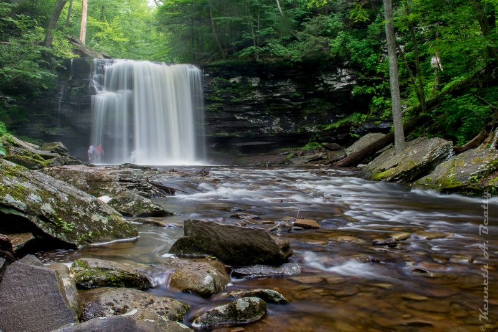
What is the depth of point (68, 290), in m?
2.086
